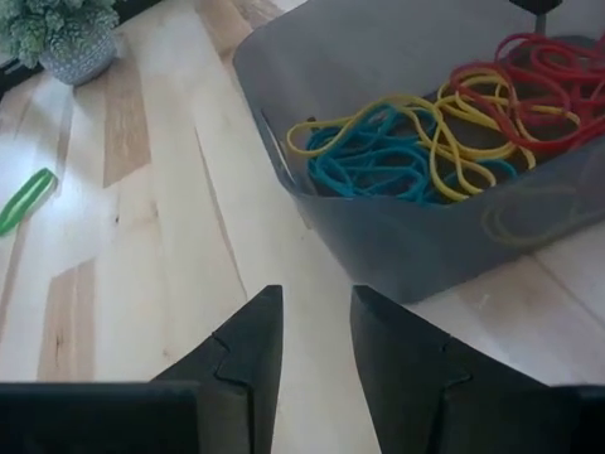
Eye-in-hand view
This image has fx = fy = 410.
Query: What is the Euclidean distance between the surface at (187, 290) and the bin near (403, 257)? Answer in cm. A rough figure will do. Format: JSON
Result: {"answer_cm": 13}
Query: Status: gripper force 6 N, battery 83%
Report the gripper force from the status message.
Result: 6 N
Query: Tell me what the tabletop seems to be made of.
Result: Light-coloured wood
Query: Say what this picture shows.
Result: A dark gripper is over a wooden surface, facing a grey bin that holds blue, yellow and red rubber bands.
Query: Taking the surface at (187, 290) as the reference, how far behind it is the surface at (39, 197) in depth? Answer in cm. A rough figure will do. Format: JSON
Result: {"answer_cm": 13}
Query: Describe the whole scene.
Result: Two black gripper fingers reach in from the bottom of the view over a pale wooden surface. A grey bin on the right holds loops of blue, yellow and red bands, while a green band lies on the surface at the left. A small potted plant sits in the upper left corner.
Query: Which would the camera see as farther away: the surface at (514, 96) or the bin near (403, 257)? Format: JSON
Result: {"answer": "surface at (514, 96)"}
